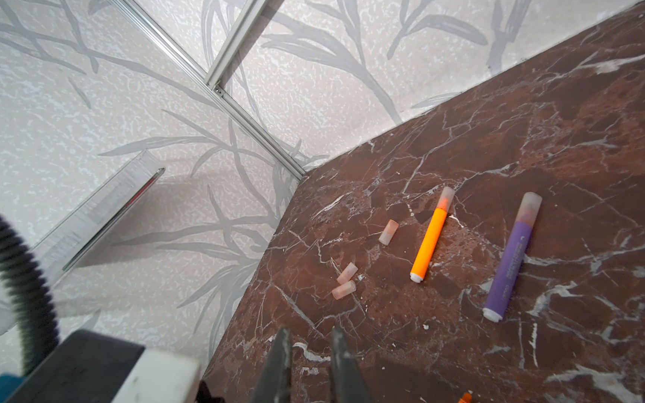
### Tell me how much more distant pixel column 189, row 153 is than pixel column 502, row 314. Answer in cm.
About 43.5 centimetres

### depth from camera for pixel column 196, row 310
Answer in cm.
About 62.1 centimetres

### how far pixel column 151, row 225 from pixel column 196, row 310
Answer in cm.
About 22.5 centimetres

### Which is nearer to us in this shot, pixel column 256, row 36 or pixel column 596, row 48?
Pixel column 596, row 48

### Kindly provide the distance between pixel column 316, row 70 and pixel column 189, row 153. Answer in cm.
About 40.2 centimetres

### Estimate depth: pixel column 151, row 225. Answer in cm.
About 59.0 centimetres

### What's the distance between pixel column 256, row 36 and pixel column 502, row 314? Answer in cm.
About 67.0 centimetres

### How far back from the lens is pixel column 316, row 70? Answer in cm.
About 60.9 centimetres

